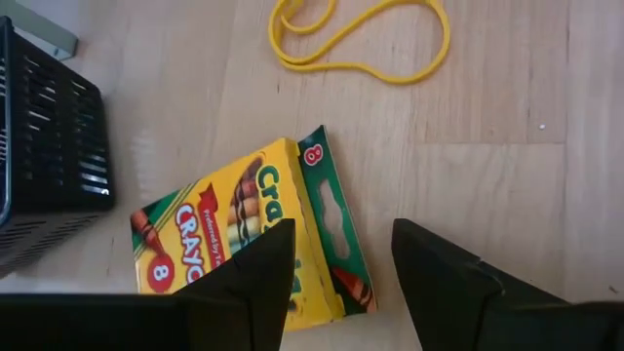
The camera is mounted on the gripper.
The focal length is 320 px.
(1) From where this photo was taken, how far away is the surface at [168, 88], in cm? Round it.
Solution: 18
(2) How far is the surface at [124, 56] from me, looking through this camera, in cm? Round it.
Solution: 20
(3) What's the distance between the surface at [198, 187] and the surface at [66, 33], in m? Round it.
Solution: 0.20
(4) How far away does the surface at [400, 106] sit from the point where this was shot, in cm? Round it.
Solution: 12
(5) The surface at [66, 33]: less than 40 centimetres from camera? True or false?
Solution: true
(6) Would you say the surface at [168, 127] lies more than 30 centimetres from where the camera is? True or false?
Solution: false
